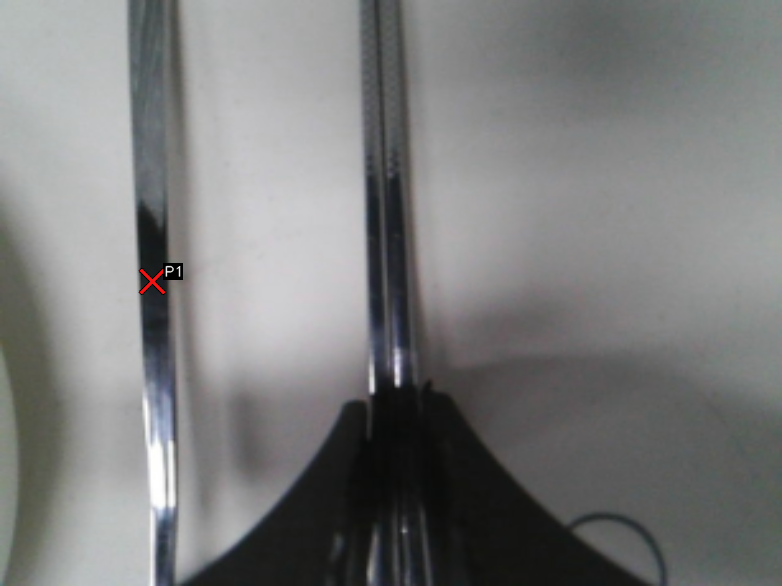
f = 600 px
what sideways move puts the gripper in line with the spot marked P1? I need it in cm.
5.5 centimeters left
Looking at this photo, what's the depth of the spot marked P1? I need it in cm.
13.2 centimeters
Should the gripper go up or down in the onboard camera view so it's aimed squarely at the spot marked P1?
up
